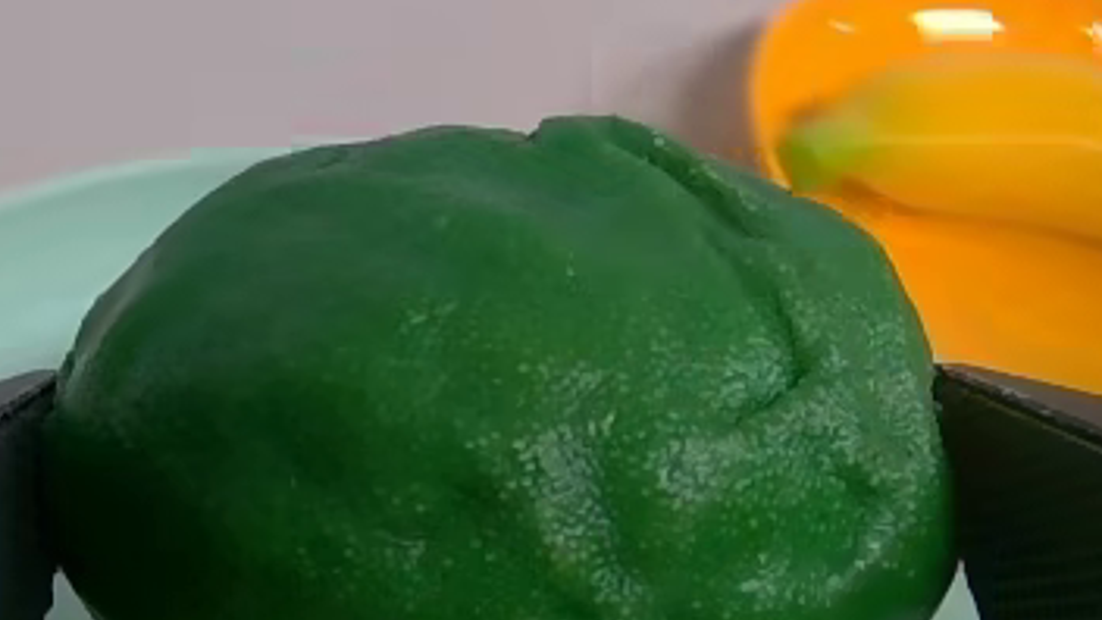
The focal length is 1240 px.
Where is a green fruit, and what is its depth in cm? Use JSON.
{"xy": [499, 468], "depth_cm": 7.4}
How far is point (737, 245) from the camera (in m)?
0.087
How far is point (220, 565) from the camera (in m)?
0.079
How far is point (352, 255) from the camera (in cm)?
8.3
